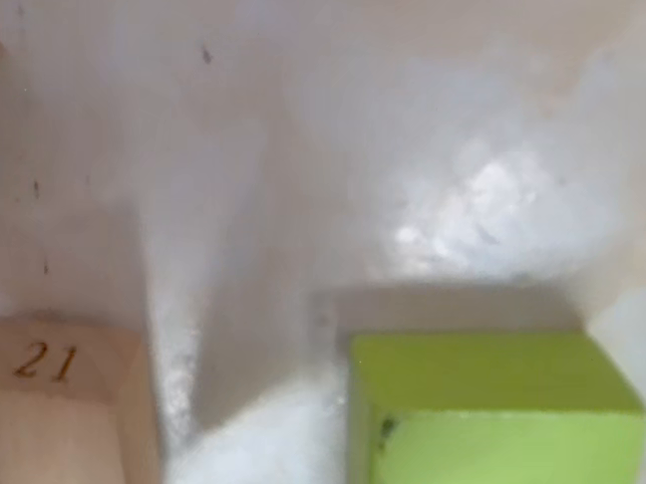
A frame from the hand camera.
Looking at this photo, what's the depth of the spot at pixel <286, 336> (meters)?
~0.103 m

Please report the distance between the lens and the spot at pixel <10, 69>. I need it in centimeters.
~8.2 cm

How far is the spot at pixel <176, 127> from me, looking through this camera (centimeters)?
~8.8 cm

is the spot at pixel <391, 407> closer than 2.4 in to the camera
no

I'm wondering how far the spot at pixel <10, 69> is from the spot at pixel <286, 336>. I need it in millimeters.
~54 mm

